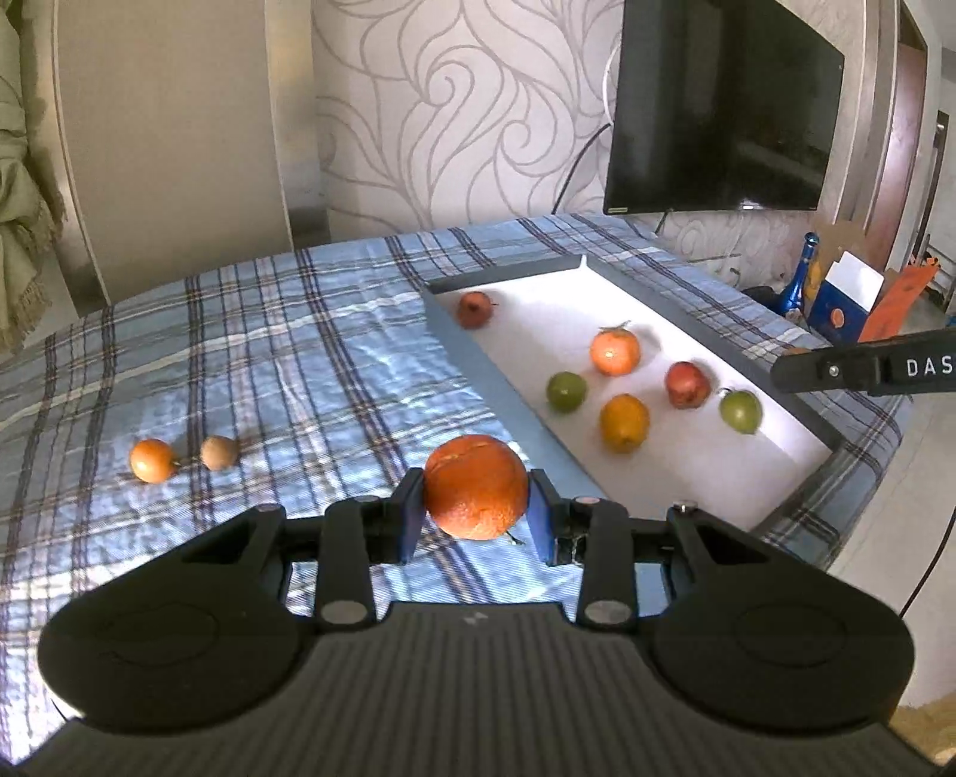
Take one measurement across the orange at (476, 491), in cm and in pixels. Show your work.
Physical span ≈ 3.6 cm
Endpoints: (476, 434), (476, 540)
Span in the image = 540 - 434 = 106 px
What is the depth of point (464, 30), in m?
0.508
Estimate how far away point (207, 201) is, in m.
0.464
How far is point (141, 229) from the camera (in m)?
0.435
